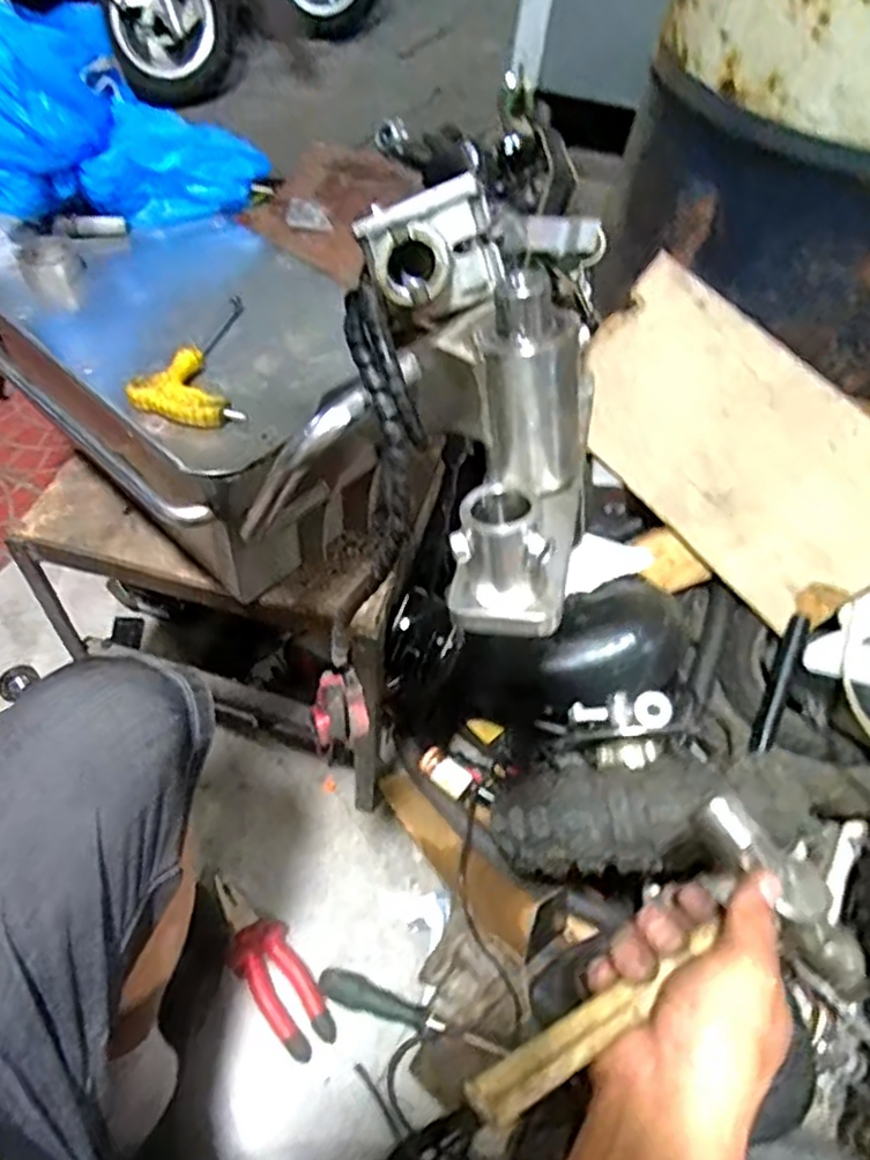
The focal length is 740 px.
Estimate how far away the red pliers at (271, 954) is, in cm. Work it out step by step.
Opposite edges: (215, 873), (321, 1040)
True size across the line of sight ≈ 20.8 cm
Apparent size = √((321 − 215)² + (1040 − 873)²) = 198 px
Depth = focal length × true size / apparent size = 740 × 20.8 / 198 = 77.7 cm
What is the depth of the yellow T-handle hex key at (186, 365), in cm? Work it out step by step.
Opposite edges: (234, 297), (233, 422)
True size across the line of sight ≈ 8.9 cm
Apparent size = √((234 − 233)² + (422 − 297)²) = 125 px
Depth = focal length × true size / apparent size = 740 × 8.9 / 125 = 52.7 cm
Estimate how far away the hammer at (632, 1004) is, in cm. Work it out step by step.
Opposite edges: (464, 1091), (860, 945)
True size across the line of sight ≈ 22.0 cm
Apparent size = √((860 − 464)² + (1091 − 945)²) = 422 px
Depth = focal length × true size / apparent size = 740 × 22.0 / 422 = 38.6 cm
